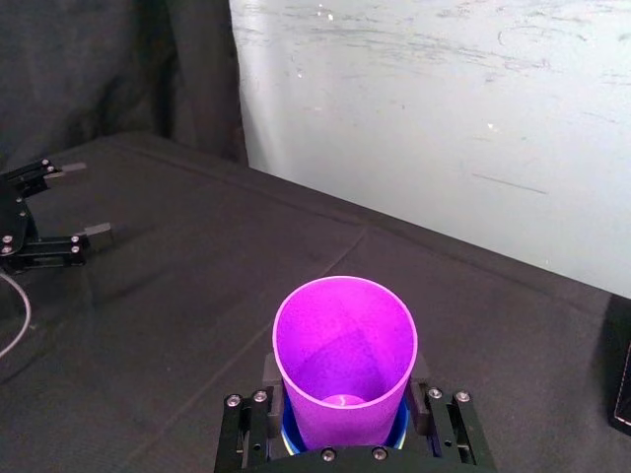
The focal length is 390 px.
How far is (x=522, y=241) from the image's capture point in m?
0.676

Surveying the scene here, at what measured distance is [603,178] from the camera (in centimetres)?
55.1

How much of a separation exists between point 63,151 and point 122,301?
47.1cm

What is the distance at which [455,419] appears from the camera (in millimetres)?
150

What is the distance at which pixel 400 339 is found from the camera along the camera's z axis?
17.1 centimetres

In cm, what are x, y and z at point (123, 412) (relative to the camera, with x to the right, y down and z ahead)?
(-14.8, 12.9, 29.2)

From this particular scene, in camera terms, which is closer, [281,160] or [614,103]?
[614,103]

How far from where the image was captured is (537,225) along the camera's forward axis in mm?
644

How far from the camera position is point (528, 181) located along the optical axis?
0.619m

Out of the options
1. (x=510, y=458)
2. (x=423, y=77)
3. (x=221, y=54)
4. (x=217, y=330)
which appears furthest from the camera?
(x=221, y=54)

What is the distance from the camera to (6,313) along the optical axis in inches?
14.93

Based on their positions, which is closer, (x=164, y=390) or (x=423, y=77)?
(x=164, y=390)

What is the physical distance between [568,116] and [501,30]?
155 millimetres

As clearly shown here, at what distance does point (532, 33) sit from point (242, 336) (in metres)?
0.543

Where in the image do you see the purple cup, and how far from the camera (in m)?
(343, 351), 0.191 m

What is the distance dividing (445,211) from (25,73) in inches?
29.75

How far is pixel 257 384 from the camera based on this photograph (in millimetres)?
307

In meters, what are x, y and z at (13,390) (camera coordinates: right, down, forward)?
(-0.247, 0.119, 0.310)
